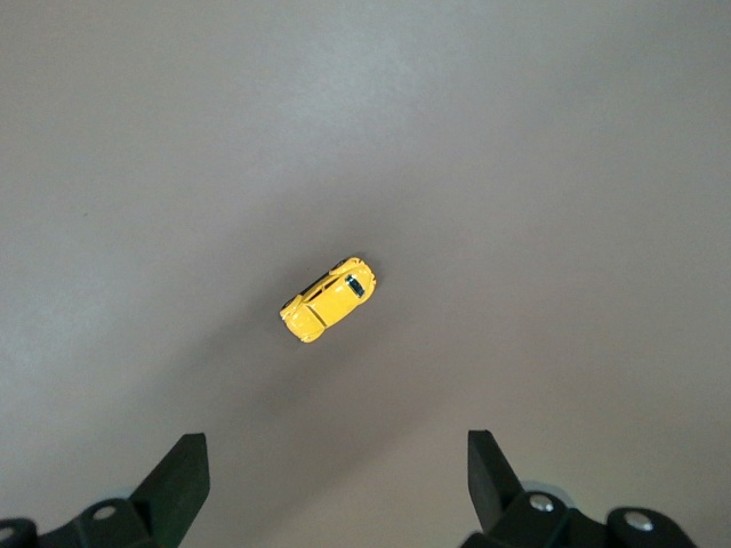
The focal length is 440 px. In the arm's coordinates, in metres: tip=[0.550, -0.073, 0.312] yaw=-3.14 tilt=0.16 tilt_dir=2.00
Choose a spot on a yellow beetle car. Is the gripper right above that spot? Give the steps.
Yellow beetle car: at (346, 285)
Going straight down, the gripper lands at: (335, 255)
Gap right in the image ≈ 0.011 m
Gap up in the image ≈ -0.026 m
Image right, in the arm's axes = (cos(yaw), sin(yaw)) = (cos(-3.14), sin(-3.14)) = (-1.000, -0.002)
Image up, in the arm's axes = (-sin(yaw), cos(yaw)) = (0.002, -1.000)
Move = gap right × image right + gap up × image up = 0.011 × (-1.000, -0.002) + (-0.026) × (0.002, -1.000) = (-0.011, 0.026) m
Target = tip + move = (0.550, -0.073) + (-0.011, 0.026) = (0.539, -0.047) m
Distance to move = √((-0.011)² + 0.026²) = 0.028 m
Lined up (within 0.02 m)? 0.028 ≥ 0.02, so no
